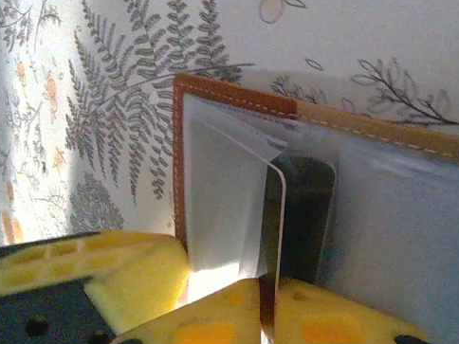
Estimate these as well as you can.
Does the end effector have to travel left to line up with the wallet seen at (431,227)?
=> no
